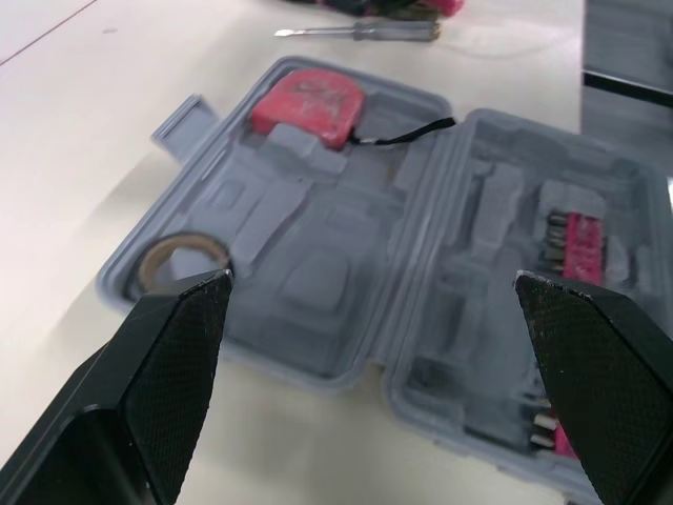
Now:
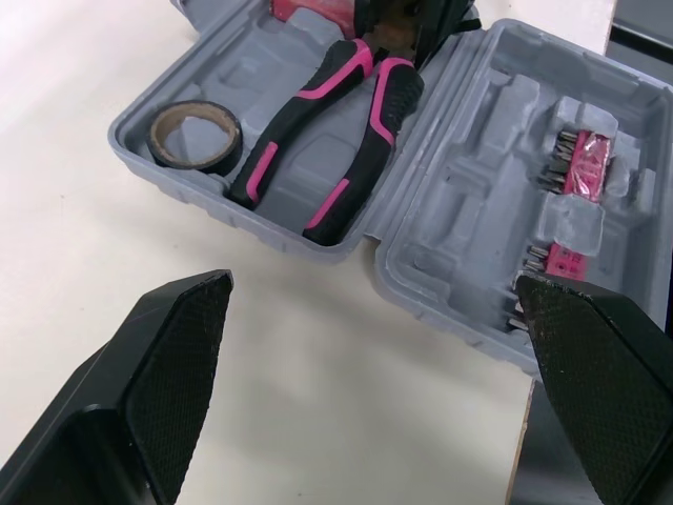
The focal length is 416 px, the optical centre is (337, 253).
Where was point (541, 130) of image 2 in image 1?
[530, 217]
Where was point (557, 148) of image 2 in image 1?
[550, 234]
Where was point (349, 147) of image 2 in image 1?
[340, 261]
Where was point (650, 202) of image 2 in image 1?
[652, 283]
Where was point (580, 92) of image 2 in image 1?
[562, 169]
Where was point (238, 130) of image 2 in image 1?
[227, 259]
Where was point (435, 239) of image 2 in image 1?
[440, 349]
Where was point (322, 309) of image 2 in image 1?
[331, 446]
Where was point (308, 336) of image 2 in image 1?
[319, 480]
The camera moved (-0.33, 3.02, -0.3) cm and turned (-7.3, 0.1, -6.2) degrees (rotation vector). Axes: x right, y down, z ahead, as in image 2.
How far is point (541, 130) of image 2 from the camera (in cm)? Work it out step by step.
Same point in image 1: (530, 217)
Lens distortion: small
Without the rotation = (530, 217) rotated by (7.3, -0.1, 6.2) degrees = (538, 184)
Shift in y = 184 - 130 = 54 px
Pixels from centre = 184 - 253 = -69 px
Depth = (focal length × move down - pixels from centre × move ahead) / shift = (416 × 3.02 - (-69) × (-0.3)) / 54 = (1256.32 - 20.7) / 54 = 1235.62 / 54 = 22.9 cm
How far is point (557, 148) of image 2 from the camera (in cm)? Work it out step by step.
Same point in image 1: (550, 234)
Lens distortion: small
Without the rotation = (550, 234) rotated by (7.3, -0.1, 6.2) degrees = (555, 204)
Shift in y = 204 - 148 = 56 px
Pixels from centre = 204 - 253 = -49 px
Depth = (focal length × move down - pixels from centre × move ahead) / shift = (416 × 3.02 - (-49) × (-0.3)) / 56 = (1256.32 - 14.7) / 56 = 1241.62 / 56 = 22.2 cm
